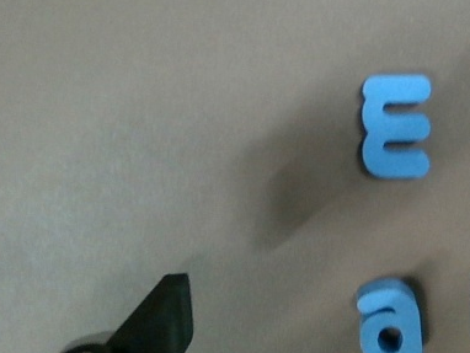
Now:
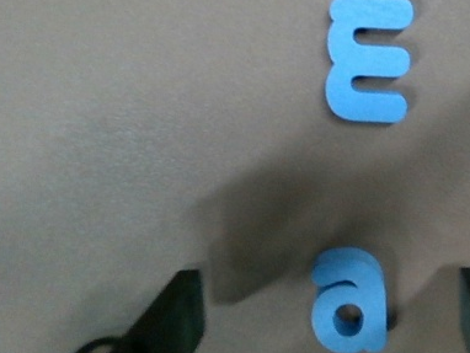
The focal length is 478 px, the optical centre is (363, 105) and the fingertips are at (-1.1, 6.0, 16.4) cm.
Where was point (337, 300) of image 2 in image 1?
[380, 324]
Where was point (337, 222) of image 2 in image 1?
[375, 258]
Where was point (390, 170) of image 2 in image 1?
[417, 213]
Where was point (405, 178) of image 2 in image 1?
[429, 218]
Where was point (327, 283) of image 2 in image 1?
[371, 310]
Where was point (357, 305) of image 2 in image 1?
[397, 327]
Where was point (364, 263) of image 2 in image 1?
[401, 292]
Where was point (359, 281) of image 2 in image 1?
[398, 306]
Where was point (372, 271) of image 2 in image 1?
[407, 297]
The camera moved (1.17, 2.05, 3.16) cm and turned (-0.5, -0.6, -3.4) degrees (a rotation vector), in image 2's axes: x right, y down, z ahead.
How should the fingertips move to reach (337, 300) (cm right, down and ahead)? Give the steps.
Same point in image 1: (380, 324)
Lens distortion: small
Without the rotation = (380, 324) rotated by (0.5, 0.6, 3.4) degrees = (372, 320)
Parallax in x = 372 - 337 = 35 px
Pixels from centre = 372 - 363 = 9 px
Depth = (focal length * move right - pixels from centre * move ahead) / parallax = (478 * 1.17 - 9 * 3.16) / 35 = (559.26 - 28.44) / 35 = 530.82 / 35 = 15.2 cm
Right of the camera = (x - centre x) * depth / focal length = (337 - 363) * 15.2 / 478 = -0.8 cm
Down from the camera = (y - centre y) * depth / focal length = (300 - 105) * 15.2 / 478 = 6.2 cm
Offset = (right, down, depth) - fingertips = (-0.8, 6.2, 15.2) - (-1.1, 6.0, 16.4) = (0.3, 0.2, -1.2) cm
Between the fingers? yes
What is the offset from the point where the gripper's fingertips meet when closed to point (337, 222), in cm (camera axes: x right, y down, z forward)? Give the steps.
Same point in image 1: (375, 258)
Lens distortion: small
Without the rotation = (375, 258) rotated by (0.5, 0.6, 3.4) degrees = (371, 254)
Parallax in x = 371 - 337 = 34 px
Pixels from centre = 371 - 363 = 8 px
Depth = (focal length * move right - pixels from centre * move ahead) / parallax = (478 * 1.17 - 8 * 3.16) / 34 = (559.26 - 25.28) / 34 = 533.98 / 34 = 15.7 cm
Right of the camera = (x - centre x) * depth / focal length = (337 - 363) * 15.7 / 478 = -0.9 cm
Down from the camera = (y - centre y) * depth / focal length = (222 - 105) * 15.7 / 478 = 3.8 cm
Offset = (right, down, depth) - fingertips = (-0.9, 3.8, 15.7) - (-1.1, 6.0, 16.4) = (0.2, -2.2, -0.7) cm
Between the fingers? no
